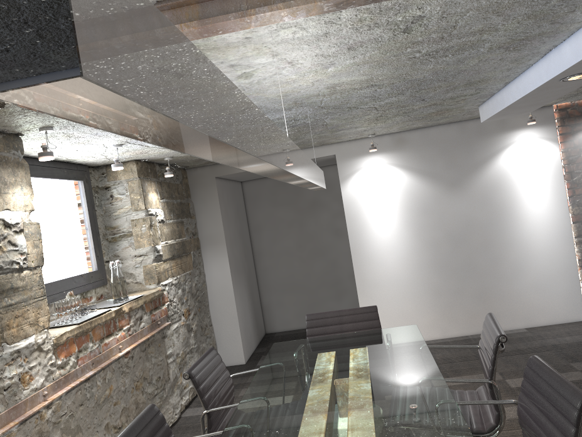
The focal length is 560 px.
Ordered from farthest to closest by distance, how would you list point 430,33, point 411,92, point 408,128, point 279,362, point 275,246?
point 275,246 → point 408,128 → point 411,92 → point 279,362 → point 430,33

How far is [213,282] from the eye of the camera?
19.5ft

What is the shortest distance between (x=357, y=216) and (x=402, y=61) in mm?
3145

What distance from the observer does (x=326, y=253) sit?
7.16m

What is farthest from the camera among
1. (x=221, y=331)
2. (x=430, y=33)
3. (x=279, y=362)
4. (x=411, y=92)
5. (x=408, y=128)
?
(x=221, y=331)

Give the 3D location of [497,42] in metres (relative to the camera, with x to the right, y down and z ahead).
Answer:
(0.97, -0.82, 2.62)

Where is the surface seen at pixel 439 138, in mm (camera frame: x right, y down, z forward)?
(1501, -811, 5630)

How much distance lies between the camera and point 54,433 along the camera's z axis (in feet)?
9.39

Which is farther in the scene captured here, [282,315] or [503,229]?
[282,315]

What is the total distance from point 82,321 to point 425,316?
3.58 m

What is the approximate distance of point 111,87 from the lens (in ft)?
1.35

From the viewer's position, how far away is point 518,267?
18.3 feet

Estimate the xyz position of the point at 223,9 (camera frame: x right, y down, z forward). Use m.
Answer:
(-0.19, -0.59, 1.57)

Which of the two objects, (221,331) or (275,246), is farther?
(275,246)

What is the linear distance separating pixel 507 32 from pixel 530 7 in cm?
31

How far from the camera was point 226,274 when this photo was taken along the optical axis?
5.92 metres

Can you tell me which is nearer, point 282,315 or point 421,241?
point 421,241

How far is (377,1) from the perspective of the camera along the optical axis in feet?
5.13

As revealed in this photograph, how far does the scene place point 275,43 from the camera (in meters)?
2.09

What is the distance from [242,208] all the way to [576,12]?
514cm

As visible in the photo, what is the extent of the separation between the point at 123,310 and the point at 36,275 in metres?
0.97

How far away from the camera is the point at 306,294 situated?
23.6 feet

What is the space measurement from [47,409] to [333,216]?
4.78m
